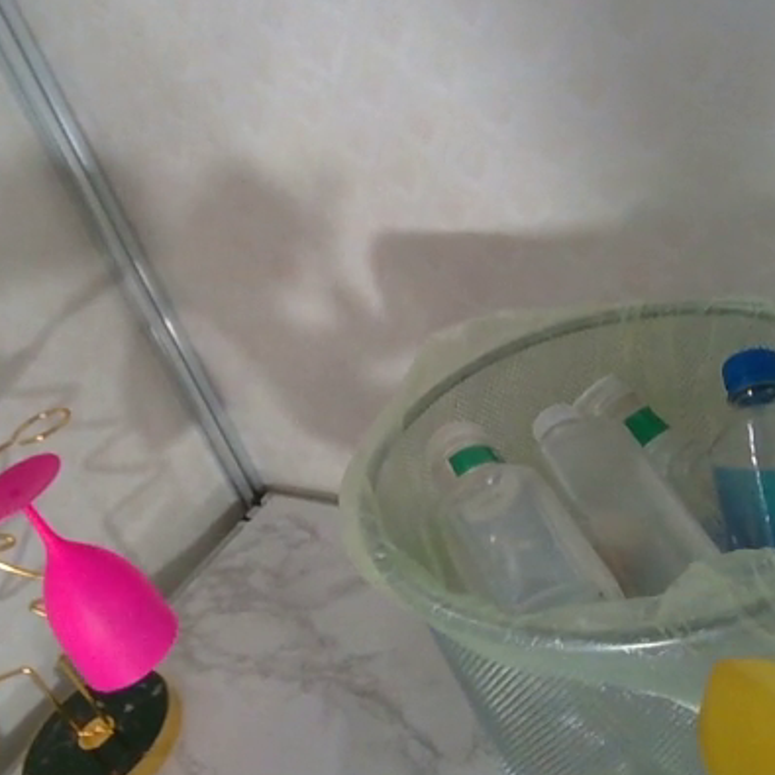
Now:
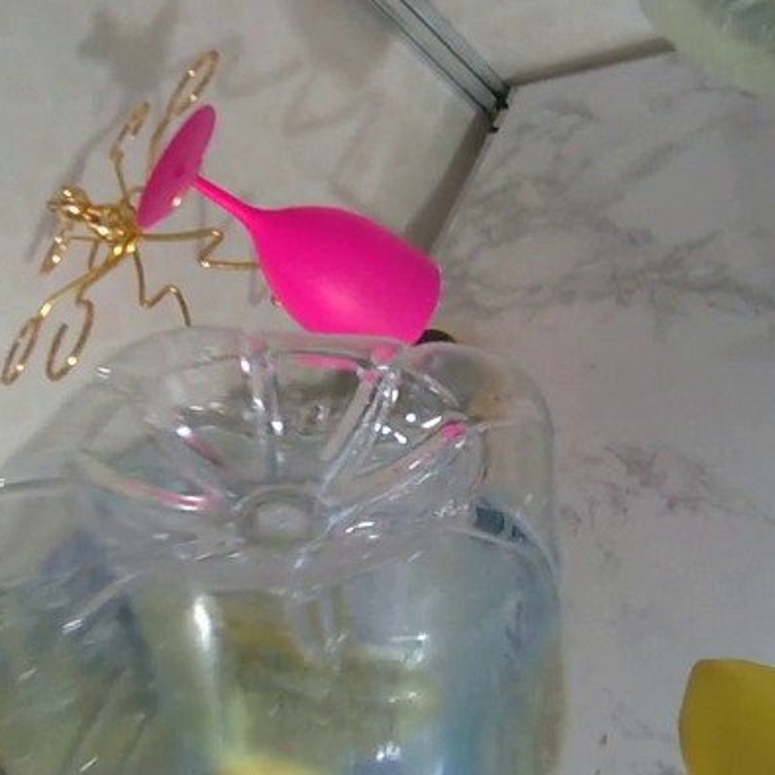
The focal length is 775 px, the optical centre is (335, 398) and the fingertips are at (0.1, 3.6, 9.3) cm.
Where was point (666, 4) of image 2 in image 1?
[349, 532]
